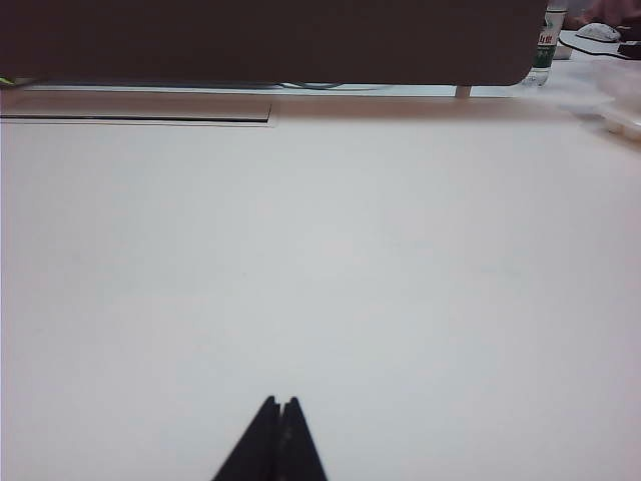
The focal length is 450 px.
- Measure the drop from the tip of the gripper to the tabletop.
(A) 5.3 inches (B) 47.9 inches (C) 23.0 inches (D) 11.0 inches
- A
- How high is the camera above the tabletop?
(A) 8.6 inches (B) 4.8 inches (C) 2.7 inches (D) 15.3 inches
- A
